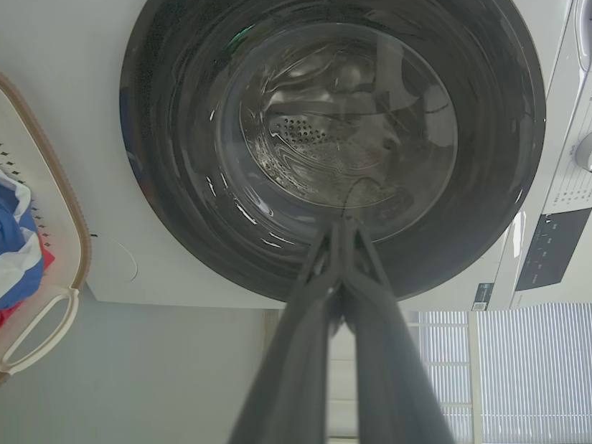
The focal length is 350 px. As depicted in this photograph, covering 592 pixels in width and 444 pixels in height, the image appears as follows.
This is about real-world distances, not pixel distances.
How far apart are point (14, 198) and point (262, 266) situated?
0.308 metres

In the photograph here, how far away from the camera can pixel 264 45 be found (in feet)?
1.299

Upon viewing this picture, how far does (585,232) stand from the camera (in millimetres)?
468

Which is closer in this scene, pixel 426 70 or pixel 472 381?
pixel 426 70

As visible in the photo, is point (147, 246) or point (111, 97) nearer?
point (111, 97)

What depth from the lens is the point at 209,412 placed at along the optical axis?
47.59 inches

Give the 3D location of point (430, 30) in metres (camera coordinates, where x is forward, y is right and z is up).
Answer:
(0.327, 0.134, 0.195)

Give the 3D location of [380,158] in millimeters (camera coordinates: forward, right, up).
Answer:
(473, 116, 89)

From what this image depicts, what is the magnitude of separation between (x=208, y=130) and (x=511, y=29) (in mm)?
363

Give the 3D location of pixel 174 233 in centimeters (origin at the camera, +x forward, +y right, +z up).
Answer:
(50.9, -16.2, -1.5)

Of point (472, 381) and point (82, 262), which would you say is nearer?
point (82, 262)

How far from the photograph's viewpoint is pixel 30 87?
47.6 cm

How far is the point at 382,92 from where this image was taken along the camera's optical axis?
421 mm

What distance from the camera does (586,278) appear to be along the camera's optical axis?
0.526m

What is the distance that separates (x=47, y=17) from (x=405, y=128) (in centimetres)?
43.4

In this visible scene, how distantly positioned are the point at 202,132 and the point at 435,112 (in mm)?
289

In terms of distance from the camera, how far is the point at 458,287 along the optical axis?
539mm

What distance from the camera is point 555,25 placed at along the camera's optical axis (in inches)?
12.29

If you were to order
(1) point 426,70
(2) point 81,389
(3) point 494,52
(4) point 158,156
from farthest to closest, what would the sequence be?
(2) point 81,389 → (4) point 158,156 → (1) point 426,70 → (3) point 494,52

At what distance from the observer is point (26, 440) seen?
0.603 m

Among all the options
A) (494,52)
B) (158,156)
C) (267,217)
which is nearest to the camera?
(494,52)

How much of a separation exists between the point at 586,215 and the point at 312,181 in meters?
0.413

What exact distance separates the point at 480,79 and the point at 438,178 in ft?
0.455
